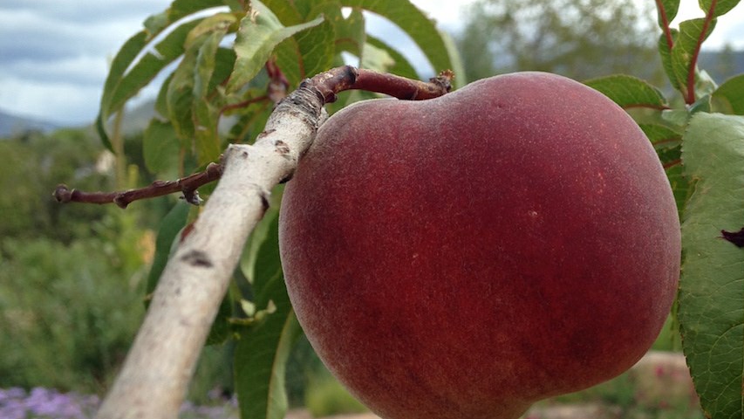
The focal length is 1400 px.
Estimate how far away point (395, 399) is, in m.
0.276
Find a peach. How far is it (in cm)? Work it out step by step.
Location: (480, 250)
Edge pixels: (288, 287), (676, 212)
Size in pixels = √((676 − 288)² + (287 − 212)²) = 395 px
True size ≈ 7.6 cm
Depth = focal length × true size ÷ size in pixels = 1400 × 7.6 ÷ 395 = 26.9 cm
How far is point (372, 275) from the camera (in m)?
0.269
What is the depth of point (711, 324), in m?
0.274
